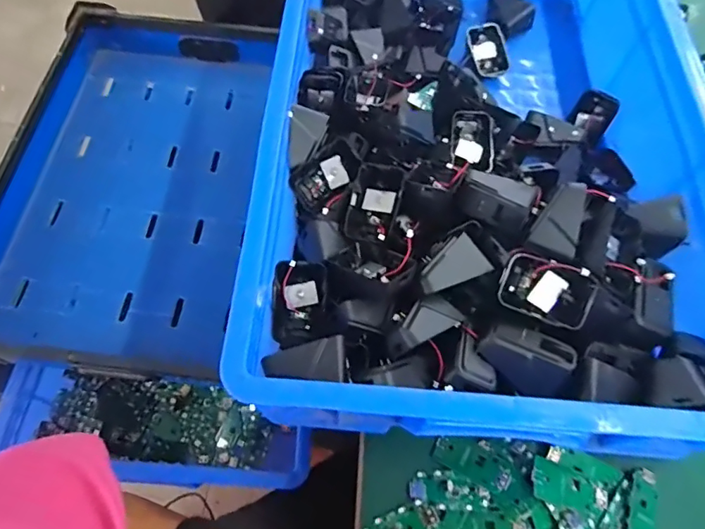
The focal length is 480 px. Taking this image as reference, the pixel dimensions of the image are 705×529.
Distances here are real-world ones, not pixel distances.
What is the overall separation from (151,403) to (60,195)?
0.351 metres

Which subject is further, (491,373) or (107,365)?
(107,365)

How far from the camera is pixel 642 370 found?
39.8cm

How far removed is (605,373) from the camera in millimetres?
378

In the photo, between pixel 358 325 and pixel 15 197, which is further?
pixel 15 197

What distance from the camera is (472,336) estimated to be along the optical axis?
39.2 cm

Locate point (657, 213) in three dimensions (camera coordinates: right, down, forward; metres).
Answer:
(0.255, -0.044, 0.428)

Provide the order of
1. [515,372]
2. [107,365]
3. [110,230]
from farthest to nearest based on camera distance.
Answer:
[110,230] > [107,365] > [515,372]

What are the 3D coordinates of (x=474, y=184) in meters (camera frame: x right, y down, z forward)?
(0.109, -0.074, 0.449)

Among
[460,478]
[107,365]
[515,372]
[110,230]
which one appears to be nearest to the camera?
[515,372]

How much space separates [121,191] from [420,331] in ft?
1.934

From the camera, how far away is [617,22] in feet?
1.921

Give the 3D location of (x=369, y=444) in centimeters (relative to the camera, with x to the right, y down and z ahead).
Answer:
(1.3, 16.4, 44.9)

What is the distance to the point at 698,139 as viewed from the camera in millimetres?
445

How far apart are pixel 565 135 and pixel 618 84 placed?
93mm

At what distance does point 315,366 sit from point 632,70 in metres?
0.482

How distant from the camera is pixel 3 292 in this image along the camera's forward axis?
0.641 m

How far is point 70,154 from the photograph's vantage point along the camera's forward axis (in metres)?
0.765

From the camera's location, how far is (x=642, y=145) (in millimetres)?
529

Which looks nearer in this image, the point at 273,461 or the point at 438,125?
the point at 438,125

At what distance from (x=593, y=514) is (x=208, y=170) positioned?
0.673 meters

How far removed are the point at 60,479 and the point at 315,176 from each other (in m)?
0.319

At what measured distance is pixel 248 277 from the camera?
14.37 inches
